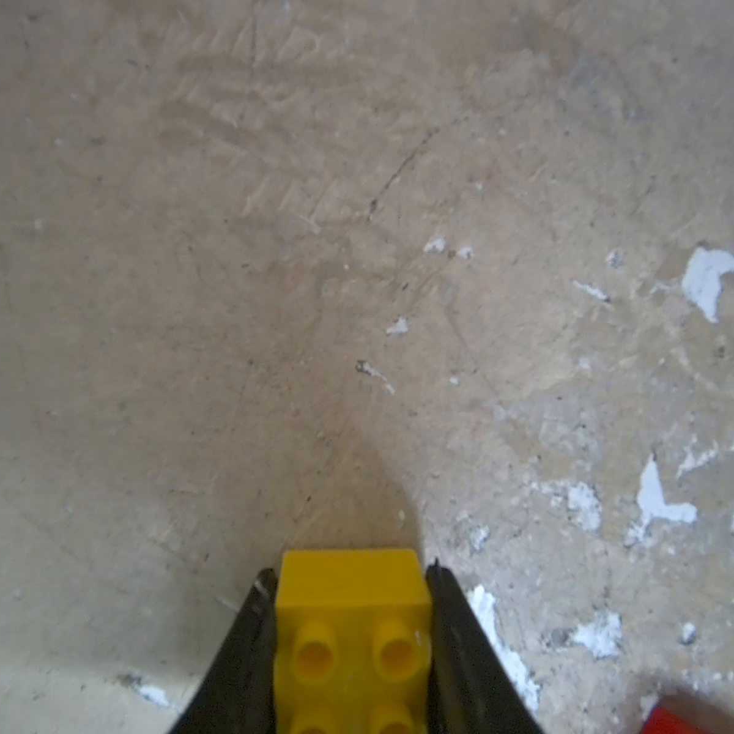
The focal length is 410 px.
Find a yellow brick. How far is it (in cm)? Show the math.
Location: (352, 661)
Edge pixels: (278, 641), (430, 641)
Size in pixels = 430 − 278 = 152 px
True size ≈ 2.8 cm
Distance = focal length × true size ÷ size in pixels = 410 × 2.8 ÷ 152 = 7.6 cm
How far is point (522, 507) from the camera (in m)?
0.105
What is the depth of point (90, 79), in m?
0.086
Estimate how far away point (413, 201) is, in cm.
9.6
